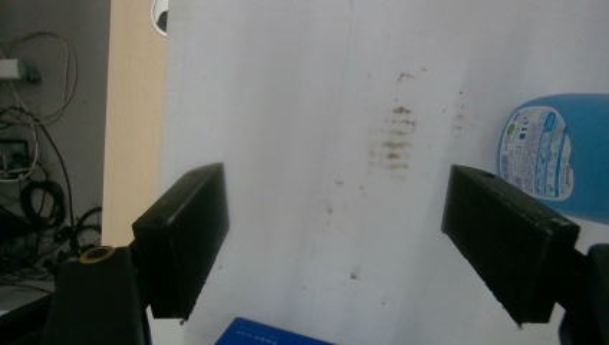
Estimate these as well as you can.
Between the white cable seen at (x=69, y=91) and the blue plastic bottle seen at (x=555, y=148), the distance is 144.5 centimeters.
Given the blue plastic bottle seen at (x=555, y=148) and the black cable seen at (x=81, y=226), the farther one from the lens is the black cable.
